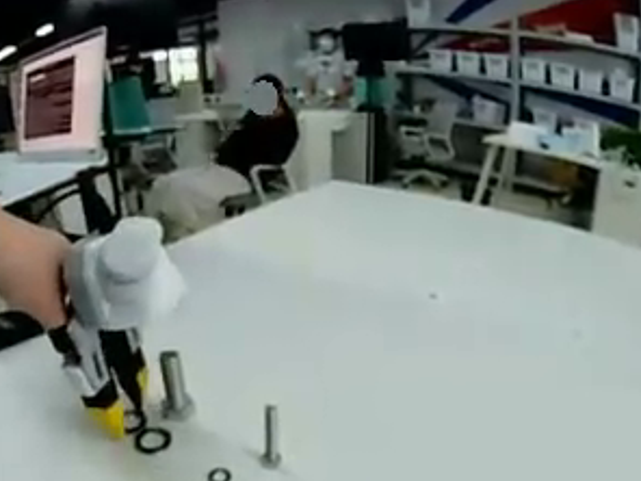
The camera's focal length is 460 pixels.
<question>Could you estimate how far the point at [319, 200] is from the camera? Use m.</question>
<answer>1.132 meters</answer>
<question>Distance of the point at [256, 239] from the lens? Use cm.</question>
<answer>85.4 centimeters</answer>
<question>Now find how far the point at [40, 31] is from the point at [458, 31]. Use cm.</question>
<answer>473.9 centimeters</answer>
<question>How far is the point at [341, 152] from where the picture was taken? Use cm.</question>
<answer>416.9 centimeters</answer>
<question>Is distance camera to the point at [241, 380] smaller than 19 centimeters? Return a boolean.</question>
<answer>False</answer>
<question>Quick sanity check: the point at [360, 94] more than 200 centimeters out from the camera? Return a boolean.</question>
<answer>True</answer>
